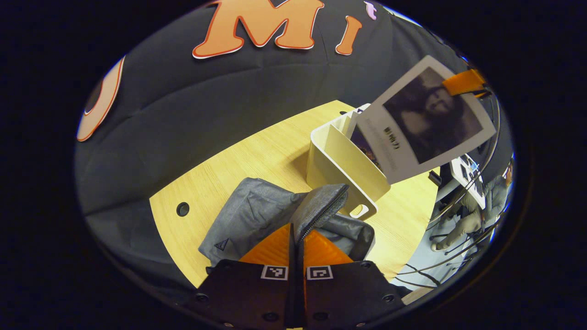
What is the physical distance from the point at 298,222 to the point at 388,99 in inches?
10.81

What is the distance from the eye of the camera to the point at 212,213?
14.54 inches

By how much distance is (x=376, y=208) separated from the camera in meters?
0.259

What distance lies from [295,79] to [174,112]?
435 millimetres

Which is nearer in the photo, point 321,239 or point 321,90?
point 321,239

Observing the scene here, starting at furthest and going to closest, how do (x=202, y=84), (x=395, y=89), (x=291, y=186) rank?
(x=291, y=186)
(x=202, y=84)
(x=395, y=89)

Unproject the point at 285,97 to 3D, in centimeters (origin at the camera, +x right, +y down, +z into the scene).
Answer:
(-2.8, -32.0, 52.5)

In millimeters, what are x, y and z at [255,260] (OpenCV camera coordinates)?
(-26, 74, 82)

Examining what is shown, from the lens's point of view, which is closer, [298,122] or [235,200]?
[235,200]

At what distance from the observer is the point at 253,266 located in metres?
0.070

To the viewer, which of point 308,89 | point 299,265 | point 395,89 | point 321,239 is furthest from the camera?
point 308,89

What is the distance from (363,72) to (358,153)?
75.4 centimetres

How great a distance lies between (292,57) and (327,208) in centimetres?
51.3

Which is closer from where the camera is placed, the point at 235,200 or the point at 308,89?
the point at 235,200

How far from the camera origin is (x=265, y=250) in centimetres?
9.7

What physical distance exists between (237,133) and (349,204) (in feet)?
1.518

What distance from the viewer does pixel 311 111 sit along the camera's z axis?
0.727m

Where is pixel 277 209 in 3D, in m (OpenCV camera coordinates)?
(-0.041, 0.124, 0.373)

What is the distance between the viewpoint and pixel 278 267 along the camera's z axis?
0.230 ft

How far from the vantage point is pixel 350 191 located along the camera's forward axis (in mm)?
311

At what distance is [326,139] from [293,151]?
0.171 metres

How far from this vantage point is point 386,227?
35.3 centimetres

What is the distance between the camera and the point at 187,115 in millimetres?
298
